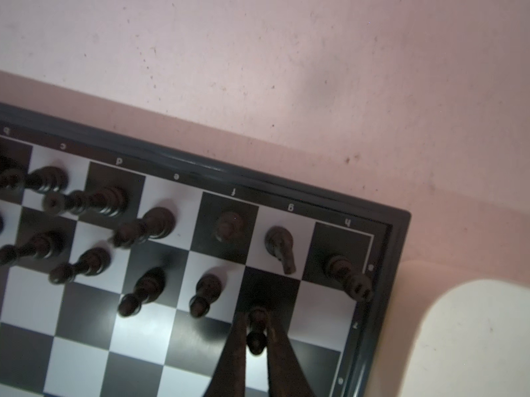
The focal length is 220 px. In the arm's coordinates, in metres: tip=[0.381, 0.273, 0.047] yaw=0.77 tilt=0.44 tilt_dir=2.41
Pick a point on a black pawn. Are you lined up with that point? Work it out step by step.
Black pawn: at (256, 338)
Where the gripper would land: (252, 324)
Error right in the image ≈ 0.002 m
Error up in the image ≈ 0.001 m
Image right, in the arm's axes = (cos(yaw), sin(yaw)) = (cos(0.77), sin(0.77)) = (0.718, 0.696)
Image up, in the arm's axes = (-sin(yaw), cos(yaw)) = (-0.696, 0.718)
Move = error right · image right + error up · image up = 0.002 · (0.718, 0.696) + 0.001 · (-0.696, 0.718) = (0.001, 0.002) m
Target = tip + move = (0.381, 0.273) + (0.001, 0.002) = (0.382, 0.275) m
Length of the move = √(0.001² + 0.002²) = 0.002 m
Lined up (within 0.02 m)? 0.002 < 0.02, so yes
